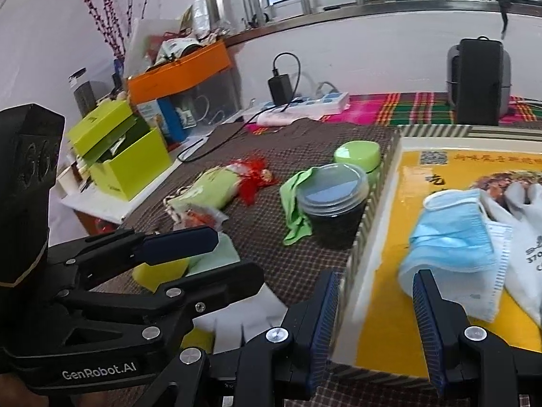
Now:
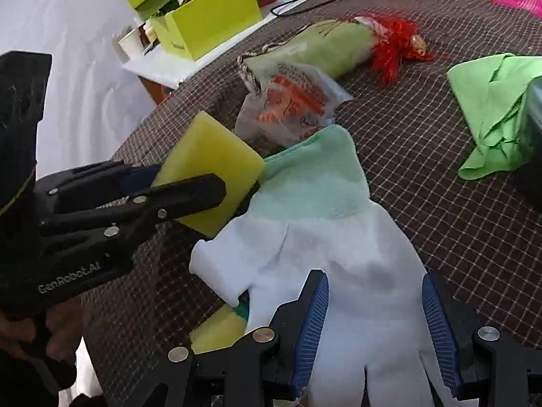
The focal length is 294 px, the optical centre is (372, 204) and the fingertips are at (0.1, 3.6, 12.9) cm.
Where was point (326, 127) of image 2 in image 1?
[218, 236]
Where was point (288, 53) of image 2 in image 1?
[192, 195]
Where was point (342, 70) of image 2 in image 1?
[224, 202]
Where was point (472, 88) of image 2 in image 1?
[286, 196]
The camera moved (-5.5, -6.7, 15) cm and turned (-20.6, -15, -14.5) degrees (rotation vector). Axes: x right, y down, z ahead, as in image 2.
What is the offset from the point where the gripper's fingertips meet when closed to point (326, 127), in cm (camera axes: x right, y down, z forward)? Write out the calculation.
Same point in image 1: (218, 236)
Lens distortion: too large to triangulate
Depth ≈ 16.6 cm
Right of the camera ≈ -2.7 cm
Down from the camera ≈ -4.5 cm
From the fingertips = (right, down, depth) − fingertips = (-2.7, -4.5, 16.6) − (0.1, 3.6, 12.9) = (-2.8, -8.1, 3.7) cm
Between the fingers? no
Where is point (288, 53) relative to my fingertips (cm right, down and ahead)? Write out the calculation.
Same point in image 1: (192, 195)
Lens distortion: too large to triangulate
Depth ≈ 21.7 cm
Right of the camera ≈ -7.1 cm
Down from the camera ≈ -12.7 cm
From the fingertips = (right, down, depth) − fingertips = (-7.1, -12.7, 21.7) − (0.1, 3.6, 12.9) = (-7.2, -16.3, 8.8) cm
Between the fingers? no
